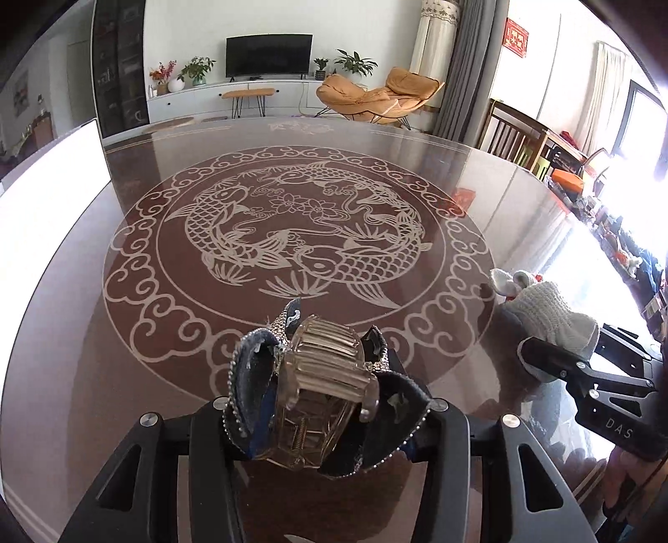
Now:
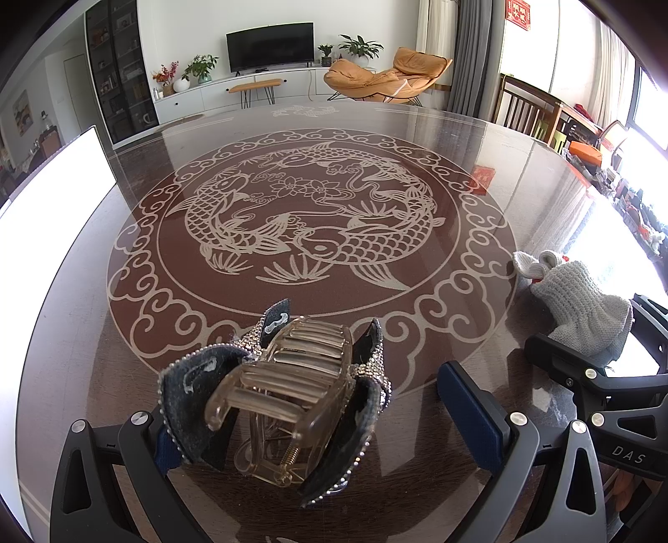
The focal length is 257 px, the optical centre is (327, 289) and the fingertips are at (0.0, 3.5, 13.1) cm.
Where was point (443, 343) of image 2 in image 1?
[429, 357]
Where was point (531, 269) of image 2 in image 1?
[506, 287]
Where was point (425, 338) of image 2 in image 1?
[413, 351]
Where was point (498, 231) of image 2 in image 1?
[479, 257]
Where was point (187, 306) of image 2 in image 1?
[190, 313]
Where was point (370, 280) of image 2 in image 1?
[365, 298]
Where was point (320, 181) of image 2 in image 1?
[317, 200]
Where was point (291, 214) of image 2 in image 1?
[291, 231]
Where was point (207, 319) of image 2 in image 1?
[211, 327]
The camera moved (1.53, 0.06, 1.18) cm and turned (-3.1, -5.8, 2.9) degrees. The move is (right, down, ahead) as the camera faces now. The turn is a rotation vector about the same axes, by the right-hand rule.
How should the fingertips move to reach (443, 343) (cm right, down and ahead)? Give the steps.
In image 1: (429, 357)
Lens distortion: small
Without the rotation = (429, 357) rotated by (3.1, 5.8, -2.9) degrees = (462, 339)
Shift in x = 462 - 443 = 19 px
Pixels from centre = 462 - 327 = 135 px
Depth = (focal length · move right - pixels from centre · move ahead) / shift = (257 · 1.53 - 135 · 1.18) / 19 = (393.21 - 159.3) / 19 = 233.91 / 19 = 12.3 cm
Right of the camera ≈ 6.1 cm
Down from the camera ≈ 2.9 cm
Offset = (right, down, depth) - fingertips = (6.1, 2.9, 12.3) - (0.0, 3.5, 13.1) = (6.1, -0.6, -0.8) cm
Would closing now pinch that exact spot? no
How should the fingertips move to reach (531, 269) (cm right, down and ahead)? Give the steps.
In image 1: (506, 287)
Lens distortion: too large to triangulate
Depth by eye ≈ 13.3 cm
Right of the camera ≈ 13.8 cm
Down from the camera ≈ -1.3 cm
Offset = (right, down, depth) - fingertips = (13.8, -1.3, 13.3) - (0.0, 3.5, 13.1) = (13.8, -4.8, 0.2) cm
Would closing now pinch that exact spot? no
